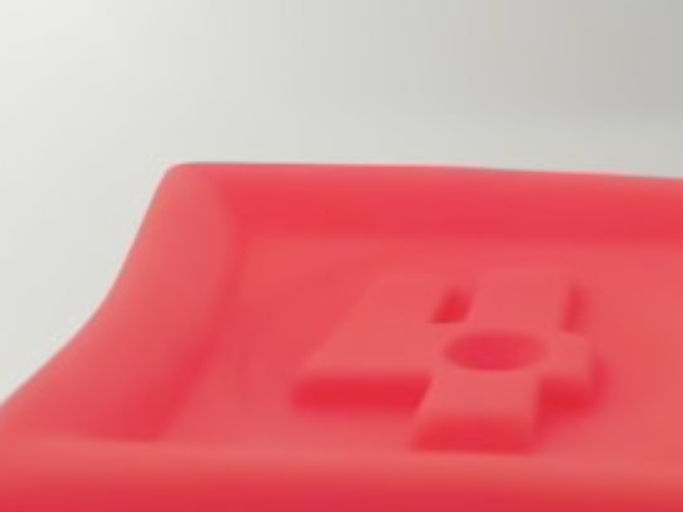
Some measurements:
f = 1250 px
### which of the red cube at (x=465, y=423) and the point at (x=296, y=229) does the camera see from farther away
The point at (x=296, y=229)

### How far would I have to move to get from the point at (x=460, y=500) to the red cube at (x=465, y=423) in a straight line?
0.7 cm

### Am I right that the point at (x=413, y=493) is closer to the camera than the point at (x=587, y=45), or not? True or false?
True

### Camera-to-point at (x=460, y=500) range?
7.1 cm

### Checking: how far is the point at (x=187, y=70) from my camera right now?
23.4 cm

